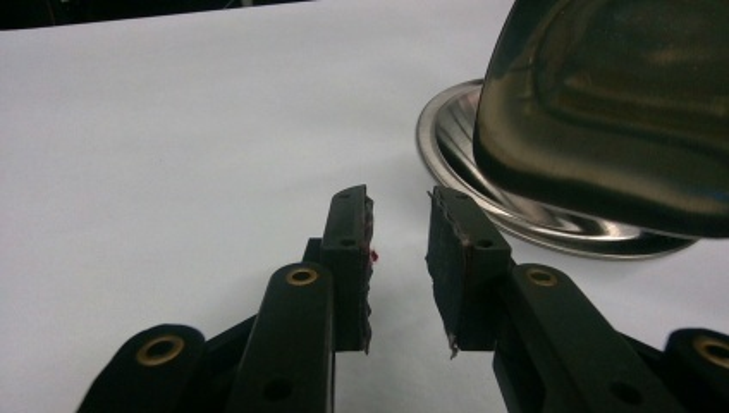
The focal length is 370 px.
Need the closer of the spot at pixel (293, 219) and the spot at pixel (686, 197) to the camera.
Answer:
The spot at pixel (686, 197).
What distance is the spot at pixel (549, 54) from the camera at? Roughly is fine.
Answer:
11 cm.
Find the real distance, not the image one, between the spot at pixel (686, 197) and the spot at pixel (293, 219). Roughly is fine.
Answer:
13 cm.
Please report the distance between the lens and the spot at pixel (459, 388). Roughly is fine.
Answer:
12 cm.
